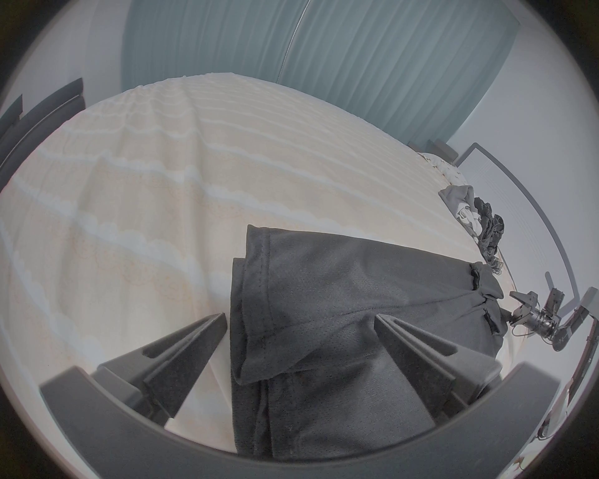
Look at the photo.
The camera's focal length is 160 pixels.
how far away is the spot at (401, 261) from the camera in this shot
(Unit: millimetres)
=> 157 mm
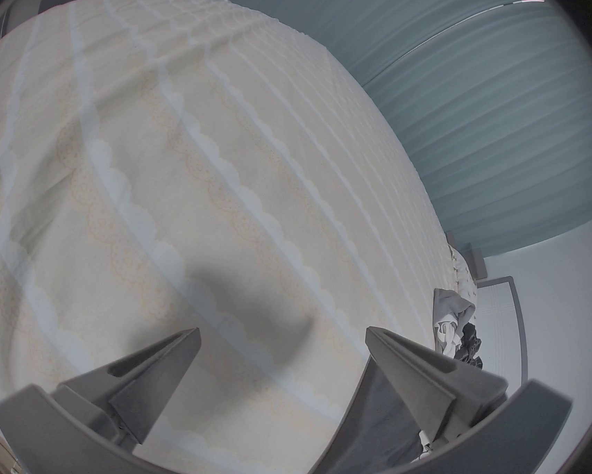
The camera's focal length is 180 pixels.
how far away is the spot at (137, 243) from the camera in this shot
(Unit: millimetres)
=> 81 mm
